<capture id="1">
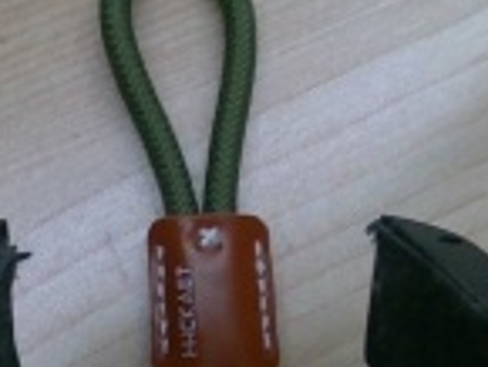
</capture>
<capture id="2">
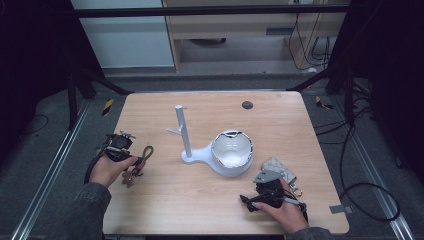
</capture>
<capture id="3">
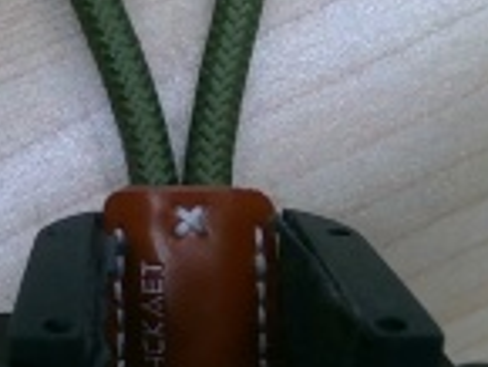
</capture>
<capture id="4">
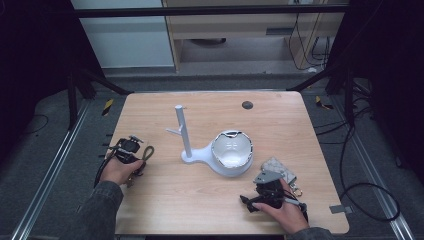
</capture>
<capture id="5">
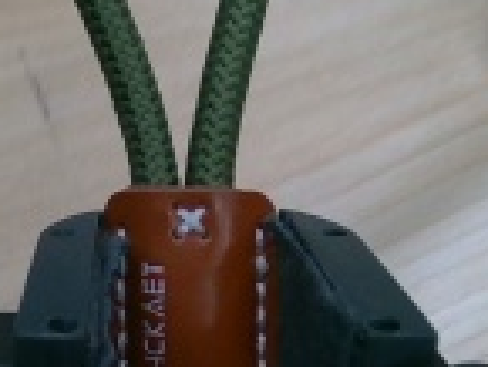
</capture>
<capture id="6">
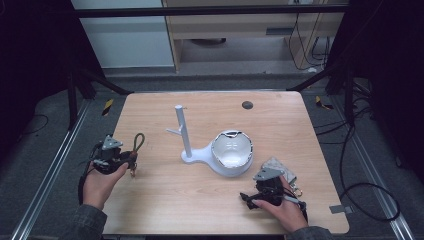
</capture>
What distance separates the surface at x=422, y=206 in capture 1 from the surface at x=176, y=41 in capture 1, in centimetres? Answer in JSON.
{"estimate_cm": 6.5}
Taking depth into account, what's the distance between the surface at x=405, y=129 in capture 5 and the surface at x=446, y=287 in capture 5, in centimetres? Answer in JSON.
{"estimate_cm": 5.2}
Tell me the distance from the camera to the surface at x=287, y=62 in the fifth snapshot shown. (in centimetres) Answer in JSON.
{"estimate_cm": 24.3}
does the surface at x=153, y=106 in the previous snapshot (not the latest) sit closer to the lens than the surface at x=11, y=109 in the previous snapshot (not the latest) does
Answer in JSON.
{"estimate": true}
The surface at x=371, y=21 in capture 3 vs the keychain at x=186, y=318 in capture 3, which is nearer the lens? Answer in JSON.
{"estimate": "keychain at x=186, y=318 in capture 3"}
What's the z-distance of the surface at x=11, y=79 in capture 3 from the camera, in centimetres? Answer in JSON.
{"estimate_cm": 11.1}
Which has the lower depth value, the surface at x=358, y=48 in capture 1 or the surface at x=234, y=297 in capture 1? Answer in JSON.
{"estimate": "surface at x=234, y=297 in capture 1"}
